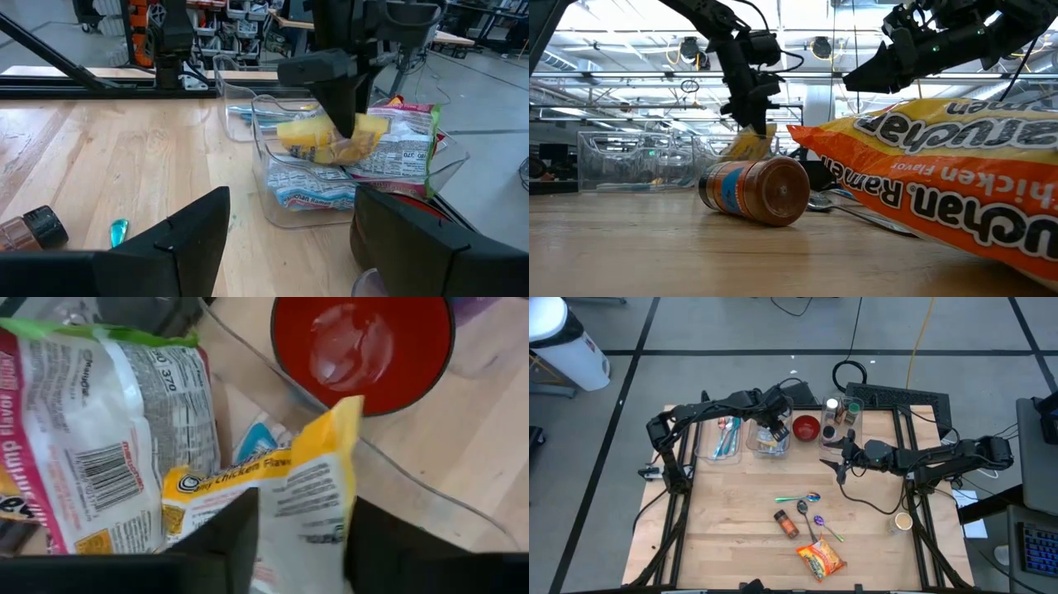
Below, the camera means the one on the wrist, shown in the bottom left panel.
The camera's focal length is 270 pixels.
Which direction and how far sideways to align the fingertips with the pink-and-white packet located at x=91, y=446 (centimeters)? Just about 9.1cm left.
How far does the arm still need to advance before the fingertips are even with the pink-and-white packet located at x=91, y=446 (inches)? That'd be 0.7in.
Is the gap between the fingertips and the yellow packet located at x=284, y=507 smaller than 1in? Yep
